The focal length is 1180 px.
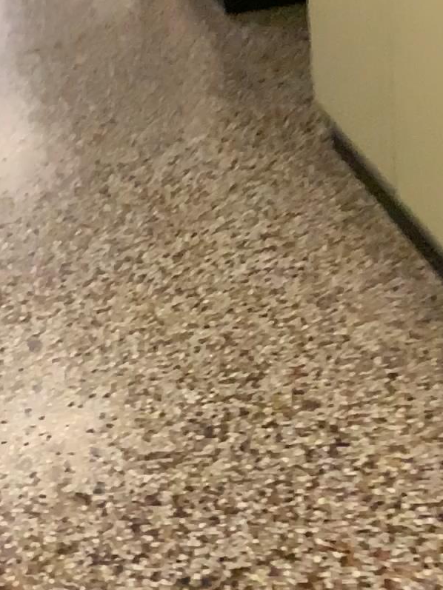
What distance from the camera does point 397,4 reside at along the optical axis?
2351mm

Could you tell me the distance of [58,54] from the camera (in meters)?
4.22

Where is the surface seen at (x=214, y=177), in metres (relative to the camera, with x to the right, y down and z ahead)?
(-0.02, -0.32, 3.22)

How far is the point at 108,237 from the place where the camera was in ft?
9.73

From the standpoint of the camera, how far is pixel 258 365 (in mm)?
2403

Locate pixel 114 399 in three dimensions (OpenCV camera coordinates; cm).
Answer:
(-21, 21, 236)

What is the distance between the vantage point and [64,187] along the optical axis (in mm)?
3261

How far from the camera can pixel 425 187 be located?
2.48m

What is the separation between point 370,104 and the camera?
2.78 meters

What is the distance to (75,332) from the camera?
2596 millimetres

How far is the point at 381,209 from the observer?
2890 mm
